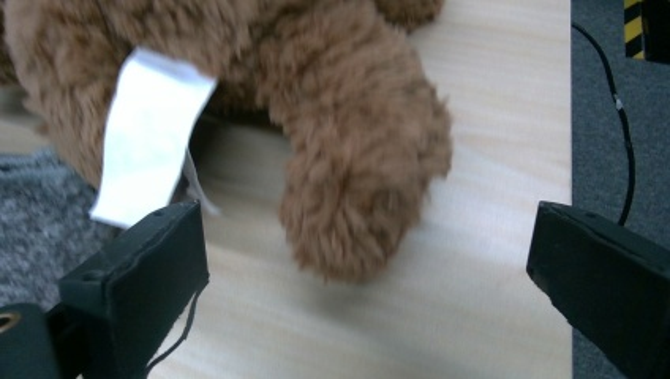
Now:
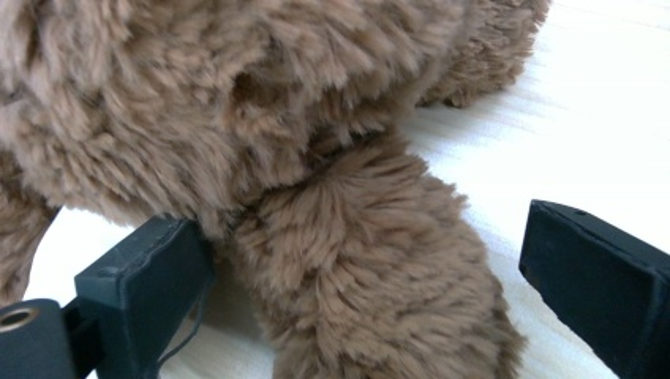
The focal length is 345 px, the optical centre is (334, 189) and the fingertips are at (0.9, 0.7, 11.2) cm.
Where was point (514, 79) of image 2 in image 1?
[439, 10]
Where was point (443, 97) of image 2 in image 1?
[391, 17]
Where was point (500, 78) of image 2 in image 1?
[429, 5]
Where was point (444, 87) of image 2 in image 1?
[390, 6]
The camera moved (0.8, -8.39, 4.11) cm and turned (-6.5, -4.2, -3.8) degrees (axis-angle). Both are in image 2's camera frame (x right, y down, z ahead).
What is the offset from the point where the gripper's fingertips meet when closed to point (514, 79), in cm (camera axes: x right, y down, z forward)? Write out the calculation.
Match in image 1: (439, 10)
Lens distortion: small
Corrected for the turn = (439, 10) rotated by (6.5, 4.2, 3.8) degrees = (490, -40)
Disparity in y = -40 - 79 = -119 px
Pixels from centre = -40 - 189 = -229 px
Depth = (focal length * move down - pixels from centre * move ahead) / disparity = (345 * (-8.39) - (-229) * 4.11) / (-119) = (-2894.55 - (-941.19)) / (-119) = -1953.36 / (-119) = 16.4 cm
Right of the camera = (x - centre x) * depth / focal length = (514 - 334) * 16.4 / 345 = 8.6 cm
Down from the camera = (y - centre y) * depth / focal length = (79 - 189) * 16.4 / 345 = -5.2 cm
From the fingertips = (right, down, depth) - fingertips = (8.6, -5.2, 16.4) - (0.9, 0.7, 11.2) = (7.7, -5.9, 5.2) cm
Between the fingers? no
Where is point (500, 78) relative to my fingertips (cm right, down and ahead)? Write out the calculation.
Match in image 1: (429, 5)
Lens distortion: small
Corrected for the turn = (429, 5) rotated by (6.5, 4.2, 3.8) degrees = (479, -46)
Disparity in y = -46 - 78 = -124 px
Pixels from centre = -46 - 189 = -235 px
Depth = (focal length * move down - pixels from centre * move ahead) / disparity = (345 * (-8.39) - (-235) * 4.11) / (-124) = (-2894.55 - (-965.85)) / (-124) = -1928.7 / (-124) = 15.6 cm
Right of the camera = (x - centre x) * depth / focal length = (500 - 334) * 15.6 / 345 = 7.5 cm
Down from the camera = (y - centre y) * depth / focal length = (78 - 189) * 15.6 / 345 = -5.0 cm
From the fingertips = (right, down, depth) - fingertips = (7.5, -5.0, 15.6) - (0.9, 0.7, 11.2) = (6.6, -5.7, 4.4) cm
Between the fingers? no
